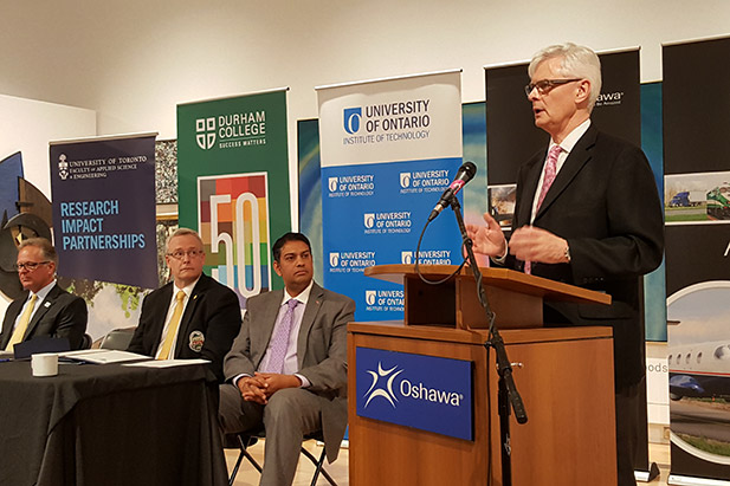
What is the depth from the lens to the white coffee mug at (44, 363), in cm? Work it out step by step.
Opposite edges: (30, 365), (58, 365)
True span across the line of sight ≈ 10.9 cm
Span in the image = 58 - 30 = 28 px
Focal length ≈ 790 px
Distance from the camera = focal length · true span / span in the image = 790 · 10.9 / 28 = 307.5 cm
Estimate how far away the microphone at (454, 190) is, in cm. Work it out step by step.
Opposite edges: (474, 163), (428, 220)
True span across the line of sight ≈ 19.8 cm
Span in the image = √((474 - 428)² + (220 - 163)²) = 73 px
Distance from the camera = focal length · true span / span in the image = 790 · 19.8 / 73 = 214.3 cm
